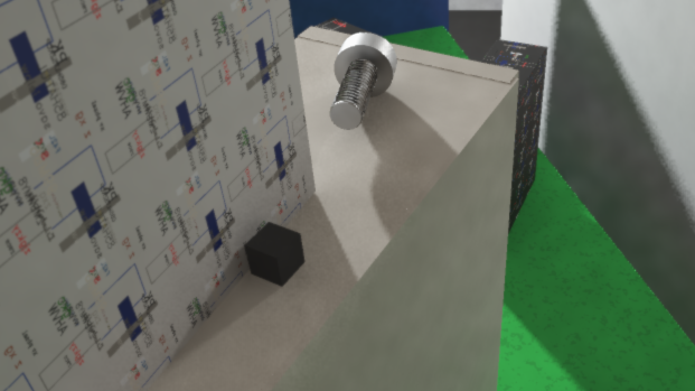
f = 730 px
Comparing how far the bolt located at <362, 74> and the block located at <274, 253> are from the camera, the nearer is the block.
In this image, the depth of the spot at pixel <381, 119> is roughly 448 mm.
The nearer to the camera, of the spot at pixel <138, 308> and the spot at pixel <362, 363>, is the spot at pixel <138, 308>.
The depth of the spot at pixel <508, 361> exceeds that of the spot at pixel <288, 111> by 389 mm.
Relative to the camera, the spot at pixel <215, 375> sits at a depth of 307 mm.
